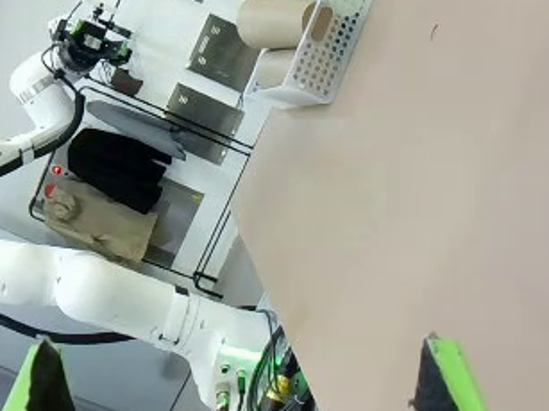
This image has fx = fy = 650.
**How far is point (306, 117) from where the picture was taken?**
0.956 m

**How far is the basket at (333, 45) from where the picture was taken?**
0.866 m

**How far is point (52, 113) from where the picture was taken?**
1.261 m

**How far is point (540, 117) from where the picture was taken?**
0.415 m

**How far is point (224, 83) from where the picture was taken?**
4.172 m

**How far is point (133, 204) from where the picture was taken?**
4.112 m

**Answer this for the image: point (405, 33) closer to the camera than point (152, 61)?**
yes

